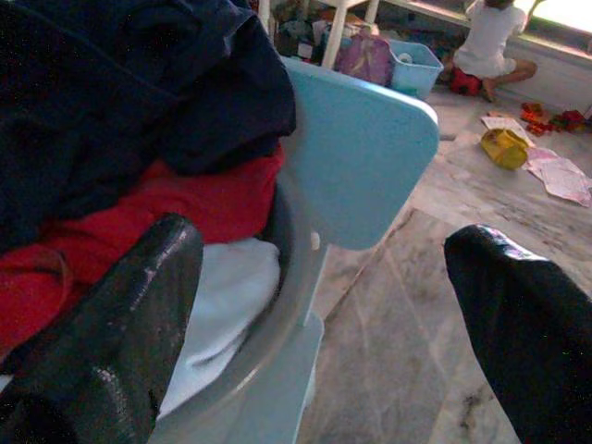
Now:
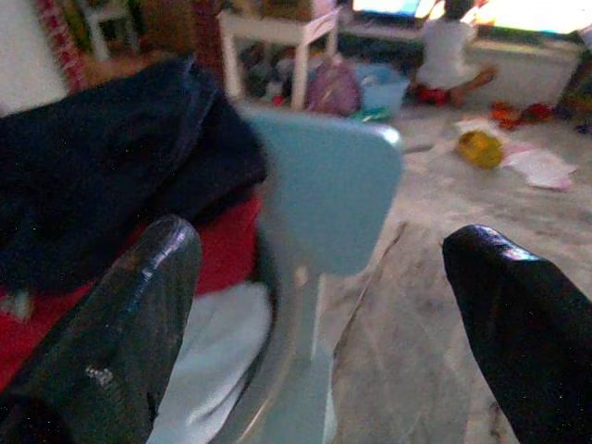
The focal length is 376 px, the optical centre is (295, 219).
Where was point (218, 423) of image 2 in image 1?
[219, 368]
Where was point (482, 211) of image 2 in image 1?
[493, 211]
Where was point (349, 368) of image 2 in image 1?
[335, 341]
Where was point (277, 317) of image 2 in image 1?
[285, 279]
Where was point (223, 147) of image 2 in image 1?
[255, 94]
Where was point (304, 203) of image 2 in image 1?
[326, 168]
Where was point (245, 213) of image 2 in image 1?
[267, 167]
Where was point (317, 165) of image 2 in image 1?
[348, 130]
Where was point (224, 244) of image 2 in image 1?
[241, 195]
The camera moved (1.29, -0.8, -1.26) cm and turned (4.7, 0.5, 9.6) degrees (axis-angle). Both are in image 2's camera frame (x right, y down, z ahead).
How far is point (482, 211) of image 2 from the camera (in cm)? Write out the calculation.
In image 1: (493, 211)
Lens distortion: small
With the camera's turn undone = (493, 211) rotated by (-4.7, -0.5, -9.6) degrees = (487, 209)
Parallax in x = 487 - 482 = 5 px, too small to triangulate
Depth by eye: about 131.2 cm
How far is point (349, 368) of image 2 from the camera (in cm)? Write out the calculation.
In image 1: (335, 341)
Lens distortion: small
With the camera's turn undone = (335, 341) rotated by (-4.7, -0.5, -9.6) degrees = (356, 367)
Parallax in x = 356 - 349 = 7 px, too small to triangulate
Depth by eye: about 87.6 cm
